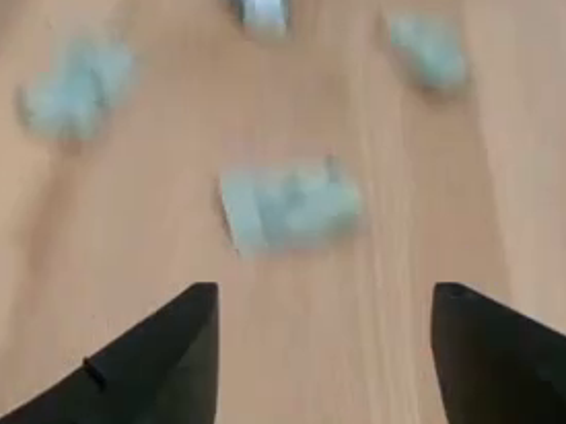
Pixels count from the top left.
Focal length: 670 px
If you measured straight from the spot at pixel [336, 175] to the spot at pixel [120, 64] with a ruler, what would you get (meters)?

0.106m.

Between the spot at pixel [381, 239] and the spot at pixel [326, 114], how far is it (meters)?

0.070m.

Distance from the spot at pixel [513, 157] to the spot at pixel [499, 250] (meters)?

0.065m.

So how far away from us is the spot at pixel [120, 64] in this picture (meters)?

0.287m.

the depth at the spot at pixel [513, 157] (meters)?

0.343m.

